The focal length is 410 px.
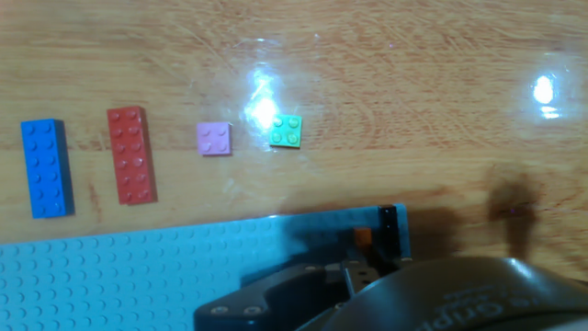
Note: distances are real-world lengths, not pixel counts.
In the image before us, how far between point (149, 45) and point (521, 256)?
230 mm

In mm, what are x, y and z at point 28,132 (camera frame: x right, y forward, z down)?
(-133, 205, -17)

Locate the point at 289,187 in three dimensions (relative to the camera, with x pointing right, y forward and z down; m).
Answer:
(-0.005, 0.223, 0.011)

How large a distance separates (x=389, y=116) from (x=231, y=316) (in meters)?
0.151

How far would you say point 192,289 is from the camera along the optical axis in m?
0.219

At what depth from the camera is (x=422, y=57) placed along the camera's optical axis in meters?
0.225

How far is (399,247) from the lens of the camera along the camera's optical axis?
0.219 m

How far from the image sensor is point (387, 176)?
0.225 meters

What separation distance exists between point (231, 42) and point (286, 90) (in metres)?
0.038

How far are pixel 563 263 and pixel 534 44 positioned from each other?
0.399ft

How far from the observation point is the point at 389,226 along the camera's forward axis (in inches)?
8.59

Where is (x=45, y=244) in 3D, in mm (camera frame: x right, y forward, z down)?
(-131, 214, 39)

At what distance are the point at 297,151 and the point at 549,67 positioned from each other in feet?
0.480

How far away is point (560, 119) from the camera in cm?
23.0

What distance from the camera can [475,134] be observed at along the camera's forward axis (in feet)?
0.746

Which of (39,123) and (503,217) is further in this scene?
(503,217)

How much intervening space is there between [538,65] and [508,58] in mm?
18

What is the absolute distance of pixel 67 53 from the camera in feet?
0.709

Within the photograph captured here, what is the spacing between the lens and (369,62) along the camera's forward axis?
0.224 meters
